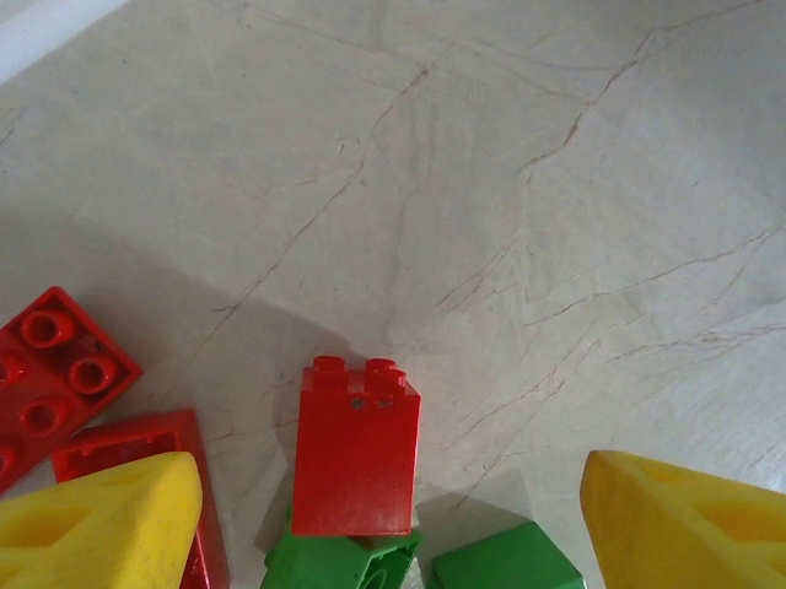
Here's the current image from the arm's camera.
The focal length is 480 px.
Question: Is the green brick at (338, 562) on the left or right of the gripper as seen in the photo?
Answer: Measured against the claw, the green brick at (338, 562) lies left.

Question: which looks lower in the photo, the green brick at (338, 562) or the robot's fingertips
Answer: The green brick at (338, 562) is lower in the photo.

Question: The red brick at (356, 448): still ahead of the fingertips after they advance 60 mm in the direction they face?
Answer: No

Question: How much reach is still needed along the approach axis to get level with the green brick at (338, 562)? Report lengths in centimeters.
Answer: Measured along the approach axis, the fingertips are short of the green brick at (338, 562) by 1.7 cm.

